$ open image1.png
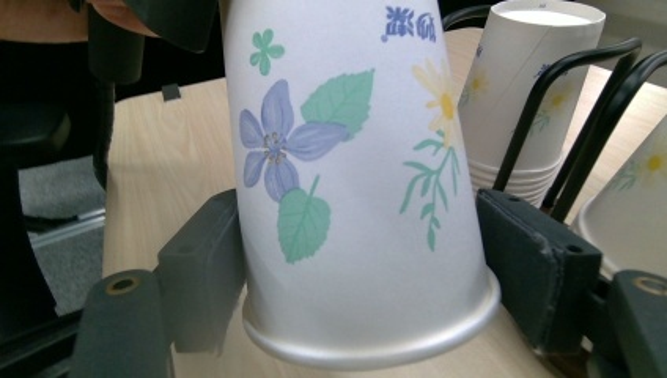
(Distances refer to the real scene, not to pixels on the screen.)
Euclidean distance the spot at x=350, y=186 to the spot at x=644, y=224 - 13.2 cm
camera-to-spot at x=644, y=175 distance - 13.0 cm
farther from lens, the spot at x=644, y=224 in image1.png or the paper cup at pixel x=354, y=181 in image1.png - the spot at x=644, y=224 in image1.png
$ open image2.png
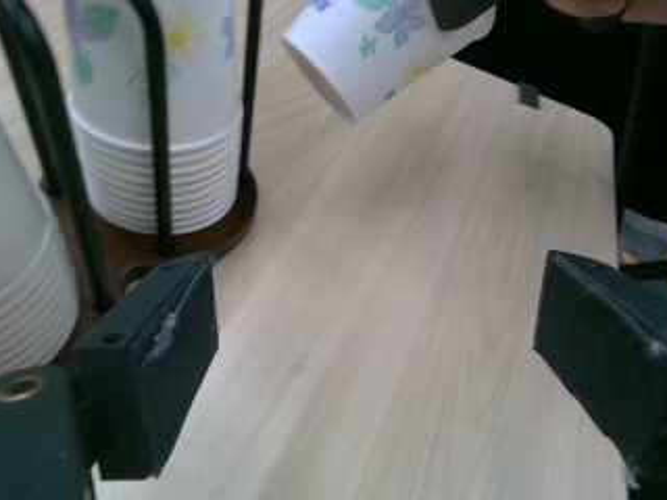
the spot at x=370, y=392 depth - 20.0 cm
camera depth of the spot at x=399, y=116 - 37.0 cm
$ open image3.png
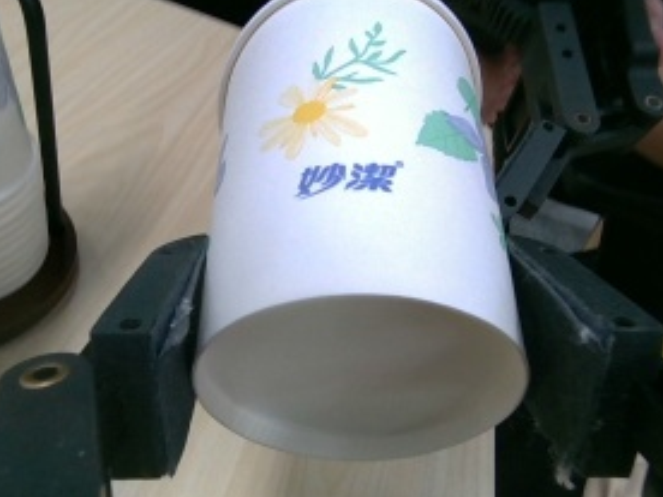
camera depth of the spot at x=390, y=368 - 7.7 cm
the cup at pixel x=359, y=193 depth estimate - 7.4 cm
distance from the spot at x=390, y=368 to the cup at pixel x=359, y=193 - 2.6 cm
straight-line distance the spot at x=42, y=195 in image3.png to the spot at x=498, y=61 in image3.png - 18.9 cm
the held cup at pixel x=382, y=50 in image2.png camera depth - 19.3 cm
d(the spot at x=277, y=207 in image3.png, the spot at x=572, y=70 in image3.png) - 12.1 cm
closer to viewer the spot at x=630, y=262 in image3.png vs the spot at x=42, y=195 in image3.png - the spot at x=42, y=195 in image3.png
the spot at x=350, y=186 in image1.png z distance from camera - 6.8 cm
